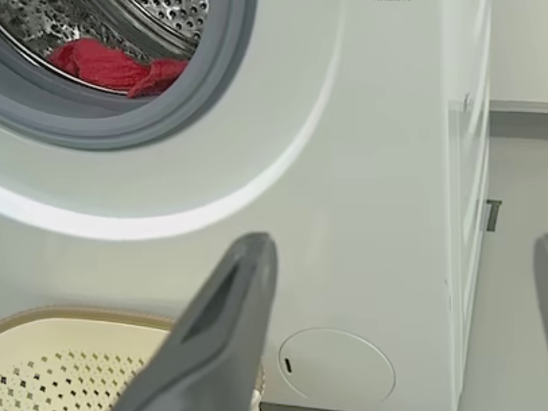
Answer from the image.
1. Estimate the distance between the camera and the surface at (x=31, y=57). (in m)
Its depth is about 0.614 m.
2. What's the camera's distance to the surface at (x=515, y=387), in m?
Somewhere near 0.628 m.
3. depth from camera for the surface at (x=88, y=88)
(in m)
That's 0.615 m.
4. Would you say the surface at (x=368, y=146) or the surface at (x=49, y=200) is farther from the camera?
The surface at (x=49, y=200) is further away.
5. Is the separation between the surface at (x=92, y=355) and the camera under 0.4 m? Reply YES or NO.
NO
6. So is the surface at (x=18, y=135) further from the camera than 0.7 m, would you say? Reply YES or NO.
NO
